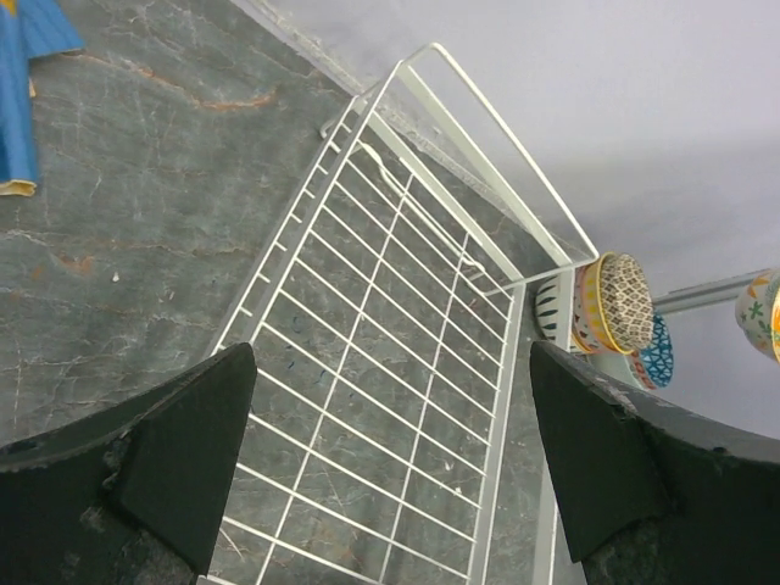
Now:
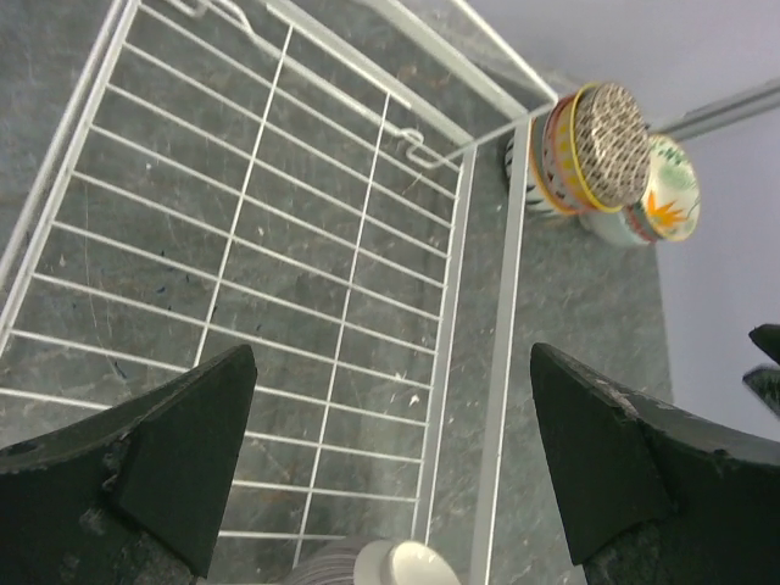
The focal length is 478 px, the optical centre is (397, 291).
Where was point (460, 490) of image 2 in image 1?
[500, 581]
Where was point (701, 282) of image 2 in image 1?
hidden
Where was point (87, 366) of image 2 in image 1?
hidden
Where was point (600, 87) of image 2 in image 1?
[618, 256]
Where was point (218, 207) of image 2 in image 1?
[356, 288]
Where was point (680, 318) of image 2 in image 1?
hidden
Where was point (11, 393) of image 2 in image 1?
hidden
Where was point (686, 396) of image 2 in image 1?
hidden
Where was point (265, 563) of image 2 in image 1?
out of view
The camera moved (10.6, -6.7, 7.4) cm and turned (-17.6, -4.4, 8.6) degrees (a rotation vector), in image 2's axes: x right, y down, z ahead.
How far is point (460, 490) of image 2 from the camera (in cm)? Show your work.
In image 1: (500, 581)
Lens distortion: small
With the camera's turn undone = (500, 581) rotated by (17.6, 4.4, -8.6) degrees = (553, 393)
Shift in y = 393 - 490 = -97 px
Pixels from centre = 393 - 291 = 102 px
Depth = (focal length * move down - pixels from centre * move ahead) / shift = (478 * (-6.7) - 102 * 7.4) / (-97) = (-3202.6 - 754.8) / (-97) = -3957.4 / (-97) = 40.8 cm
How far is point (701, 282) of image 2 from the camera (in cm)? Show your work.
In image 1: hidden, so can't triangulate
Estimated depth: about 70.4 cm
